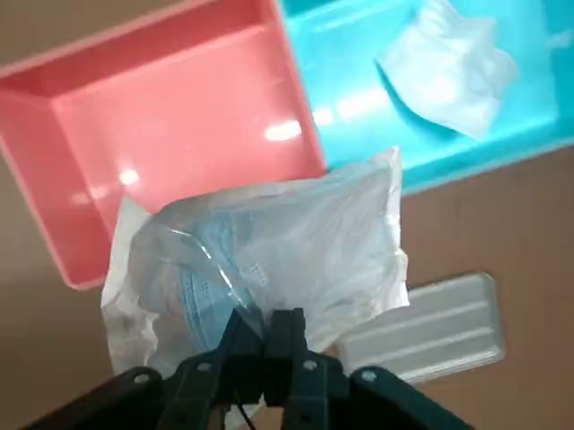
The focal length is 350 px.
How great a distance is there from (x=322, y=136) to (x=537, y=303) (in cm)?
39.6

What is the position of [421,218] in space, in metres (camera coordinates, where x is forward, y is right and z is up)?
(0.478, 0.181, 0.001)

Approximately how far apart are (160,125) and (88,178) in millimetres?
127

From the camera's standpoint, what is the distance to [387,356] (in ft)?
1.70

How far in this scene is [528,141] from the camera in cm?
42.6

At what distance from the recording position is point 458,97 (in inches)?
16.79

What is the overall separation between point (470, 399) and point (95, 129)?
2.222 ft

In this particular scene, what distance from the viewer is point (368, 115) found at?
45.2cm

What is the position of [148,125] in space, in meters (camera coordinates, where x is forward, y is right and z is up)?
(0.457, -0.187, 0.123)

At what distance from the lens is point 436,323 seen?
507mm

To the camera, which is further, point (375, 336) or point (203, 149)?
point (375, 336)

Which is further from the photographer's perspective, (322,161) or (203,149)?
(203,149)

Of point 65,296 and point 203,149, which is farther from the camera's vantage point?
point 65,296

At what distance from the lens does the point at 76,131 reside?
1.513 feet

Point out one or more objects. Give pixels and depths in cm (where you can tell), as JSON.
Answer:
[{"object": "used mask", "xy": [448, 67], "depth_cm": 42.2}, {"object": "wrapped mask", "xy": [270, 243]}]

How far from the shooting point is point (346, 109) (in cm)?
45.1

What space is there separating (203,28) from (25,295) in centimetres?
45.7

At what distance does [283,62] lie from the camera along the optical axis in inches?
17.25
